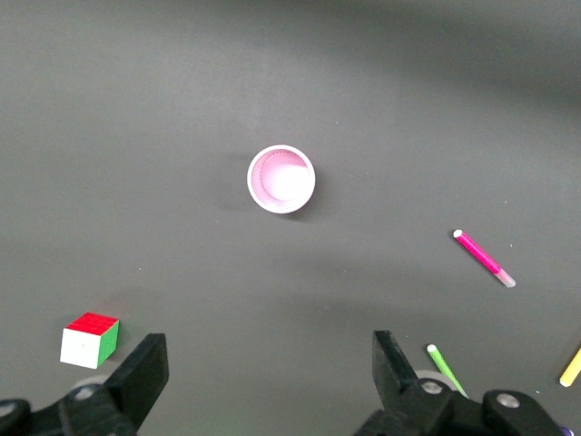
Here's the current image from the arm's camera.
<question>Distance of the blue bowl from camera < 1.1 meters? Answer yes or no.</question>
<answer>No blue bowl in view, so I can't say.</answer>
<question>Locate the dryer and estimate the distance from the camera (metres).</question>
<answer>I can't see the dryer here.</answer>
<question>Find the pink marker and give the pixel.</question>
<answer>(x=485, y=258)</answer>
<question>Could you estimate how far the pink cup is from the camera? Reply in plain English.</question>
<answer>Roughly 0.55 meters.</answer>
